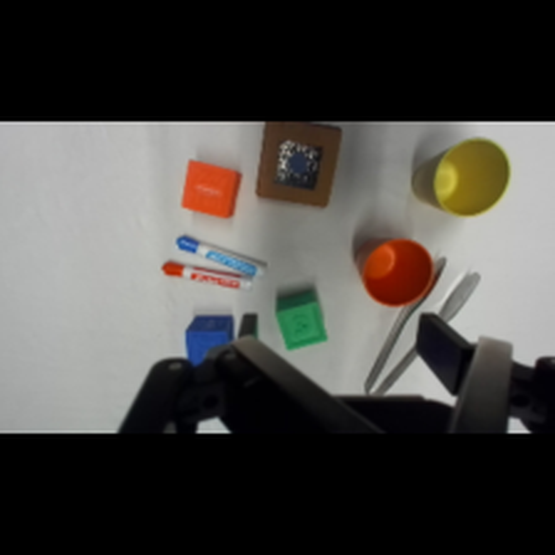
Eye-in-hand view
1. Reading the scene left to right like a line of text, which comes first, the orange cup at x=397, y=271 or the green cube at x=298, y=318?
A. the green cube
B. the orange cup
A
2. Between the blue cube at x=209, y=338 and the green cube at x=298, y=318, which has the smaller pixel column number, counting from the image's left edge: the blue cube at x=209, y=338 or the green cube at x=298, y=318?
A. the blue cube
B. the green cube
A
3. Scanning the photo from top to bottom, do you reach the block at x=298, y=164 after the orange cup at x=397, y=271?
A. yes
B. no
B
4. If the image is covered over from the bottom upward, is the orange cube at x=211, y=189 hidden before the green cube at x=298, y=318?
A. no
B. yes
A
5. Which side of the yellow cup at x=464, y=177 would you tap to send it away from the middle of the picture, right or left?
A. left
B. right
A
6. Measuring how far the orange cube at x=211, y=189 is from the block at x=298, y=164, with the tape's end hooked on the orange cube at x=211, y=189, which way does the tape run across the photo: left or right?
A. left
B. right
B
